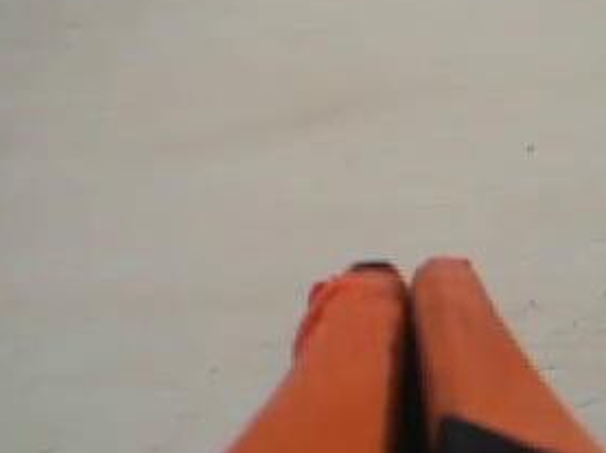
- 3D dist point (373, 156) to point (344, 182): 0.024 m
- farther item, point (254, 449) vs point (333, 169): Point (333, 169)
- which nearer point (534, 14) vs point (344, 182): Point (344, 182)
